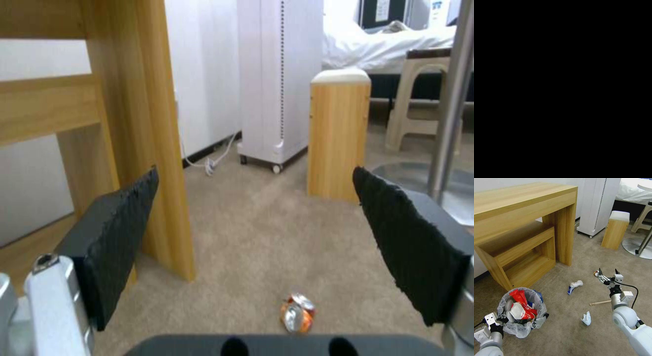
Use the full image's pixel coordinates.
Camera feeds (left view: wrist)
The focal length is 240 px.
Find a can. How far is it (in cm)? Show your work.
Location: (297, 312)
Edge pixels: (281, 313), (315, 313)
Apparent size = 315 − 281 = 34 px
Actual size ≈ 8.4 cm
Distance = focal length × actual size ÷ apparent size = 240 × 8.4 ÷ 34 = 59.3 cm
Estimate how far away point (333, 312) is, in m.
0.620
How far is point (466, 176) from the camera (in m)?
1.117
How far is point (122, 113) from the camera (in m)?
0.723
